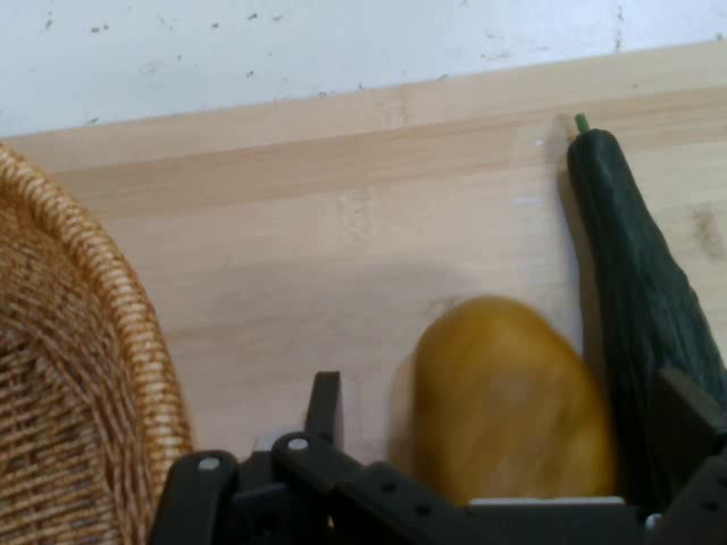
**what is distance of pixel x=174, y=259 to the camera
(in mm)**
~261 mm

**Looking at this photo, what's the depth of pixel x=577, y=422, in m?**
~0.176 m

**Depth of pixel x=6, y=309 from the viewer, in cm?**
~24.6 cm

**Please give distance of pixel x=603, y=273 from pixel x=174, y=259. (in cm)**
~15.6 cm

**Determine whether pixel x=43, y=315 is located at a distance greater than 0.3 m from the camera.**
Nope

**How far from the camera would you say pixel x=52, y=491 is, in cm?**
~22.7 cm

